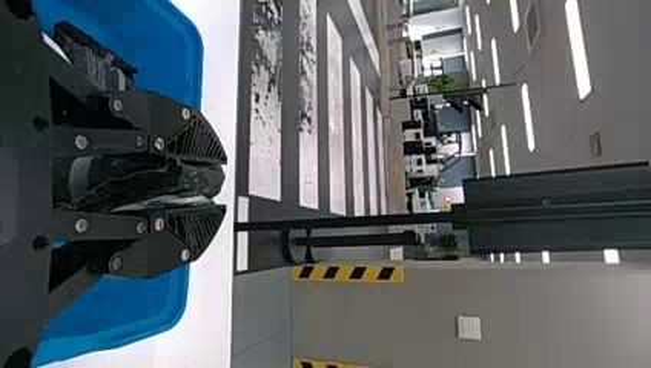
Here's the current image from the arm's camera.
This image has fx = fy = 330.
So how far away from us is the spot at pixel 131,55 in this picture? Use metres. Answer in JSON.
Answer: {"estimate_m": 0.36}
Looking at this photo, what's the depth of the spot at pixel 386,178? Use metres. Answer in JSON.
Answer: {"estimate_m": 6.72}
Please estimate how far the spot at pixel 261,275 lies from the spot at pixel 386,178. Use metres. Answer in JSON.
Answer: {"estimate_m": 5.00}
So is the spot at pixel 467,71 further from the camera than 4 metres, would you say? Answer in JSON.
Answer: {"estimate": true}
